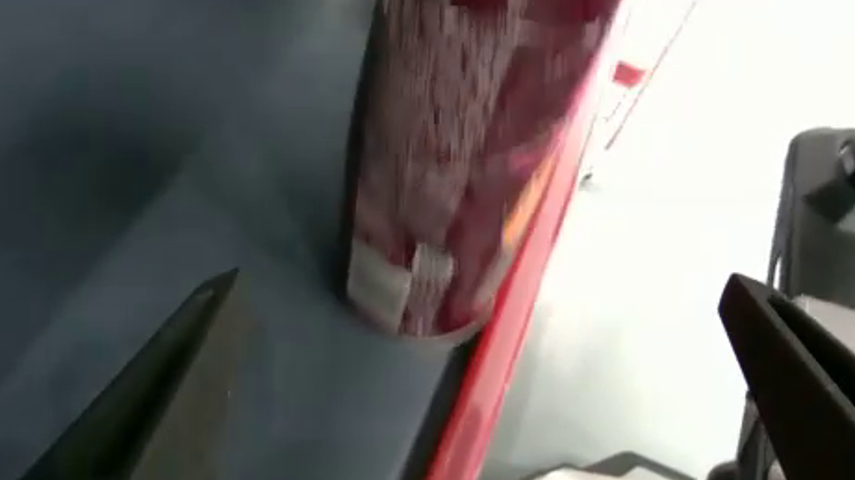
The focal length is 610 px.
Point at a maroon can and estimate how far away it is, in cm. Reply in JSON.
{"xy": [488, 39], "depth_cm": 13.6}
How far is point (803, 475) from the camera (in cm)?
9.9
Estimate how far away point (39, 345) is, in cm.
20.6
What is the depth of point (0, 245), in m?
0.221
